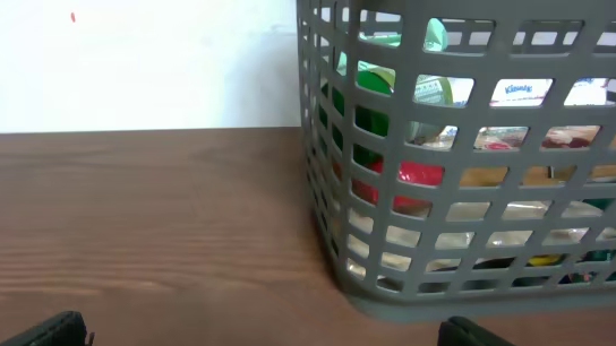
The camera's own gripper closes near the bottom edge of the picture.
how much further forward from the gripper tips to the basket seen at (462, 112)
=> 9.7 centimeters
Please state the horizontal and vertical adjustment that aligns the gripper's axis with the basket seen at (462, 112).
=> Right by 9.1 centimeters / up by 3.7 centimeters
